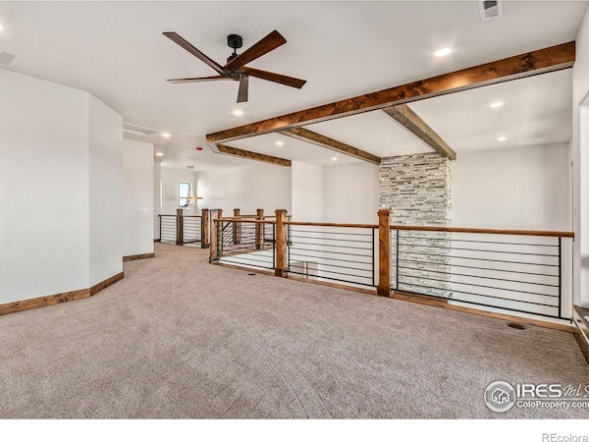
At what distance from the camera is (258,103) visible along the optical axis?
4.23 m

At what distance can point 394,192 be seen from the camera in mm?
8077

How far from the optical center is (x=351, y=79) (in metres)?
3.43

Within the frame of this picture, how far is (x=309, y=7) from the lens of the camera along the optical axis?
2.21 metres

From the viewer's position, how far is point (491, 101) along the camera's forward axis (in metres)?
4.11

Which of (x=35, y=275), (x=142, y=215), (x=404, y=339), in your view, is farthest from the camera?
(x=142, y=215)

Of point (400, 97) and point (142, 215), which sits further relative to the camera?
point (142, 215)

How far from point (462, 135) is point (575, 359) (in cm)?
467

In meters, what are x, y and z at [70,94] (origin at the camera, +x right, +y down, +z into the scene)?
(-2.74, -1.54, 3.55)

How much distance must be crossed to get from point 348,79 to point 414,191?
4.95 metres

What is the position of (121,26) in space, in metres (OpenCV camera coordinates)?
(-1.42, -1.59, 2.39)

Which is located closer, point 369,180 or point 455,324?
point 455,324

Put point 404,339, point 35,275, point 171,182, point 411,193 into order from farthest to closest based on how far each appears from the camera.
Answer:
1. point 171,182
2. point 411,193
3. point 35,275
4. point 404,339

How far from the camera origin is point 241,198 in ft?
34.2

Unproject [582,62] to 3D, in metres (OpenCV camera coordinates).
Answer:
(2.34, -1.29, 2.42)

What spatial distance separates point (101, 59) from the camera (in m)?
2.90

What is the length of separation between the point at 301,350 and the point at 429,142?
4986mm

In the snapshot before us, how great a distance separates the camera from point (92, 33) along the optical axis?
8.14ft

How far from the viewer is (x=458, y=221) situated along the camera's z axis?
7473mm

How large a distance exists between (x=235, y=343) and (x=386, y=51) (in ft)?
9.88

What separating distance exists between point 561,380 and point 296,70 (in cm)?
342

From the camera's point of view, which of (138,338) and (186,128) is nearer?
(138,338)

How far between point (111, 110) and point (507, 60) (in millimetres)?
4984
